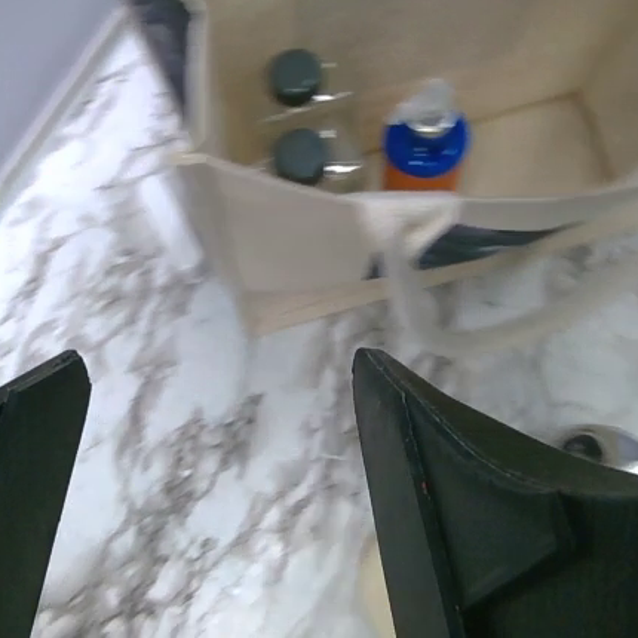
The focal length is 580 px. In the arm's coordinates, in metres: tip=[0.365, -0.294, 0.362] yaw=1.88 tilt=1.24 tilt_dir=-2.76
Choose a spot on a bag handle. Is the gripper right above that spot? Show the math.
Bag handle: pixel (408, 297)
Spot straight below the gripper: (317, 459)
Offset right in the picture ~ 0.062 m
Offset up in the picture ~ 0.058 m
Picture right, in the arm's axes = (cos(yaw), sin(yaw)) = (cos(1.88), sin(1.88)) = (-0.304, 0.953)
Picture up, in the arm's axes = (-sin(yaw), cos(yaw)) = (-0.953, -0.304)
Move = offset right * picture right + offset up * picture up = 0.062 * (-0.304, 0.953) + 0.058 * (-0.953, -0.304) = (-0.074, 0.041) m
Target = tip + move = (0.365, -0.294) + (-0.074, 0.041) = (0.291, -0.253) m
Length of the move = sqrt((-0.074)**2 + 0.041**2) = 0.085 m
Lined up (within 0.02 m)? 0.085 >= 0.02, so no
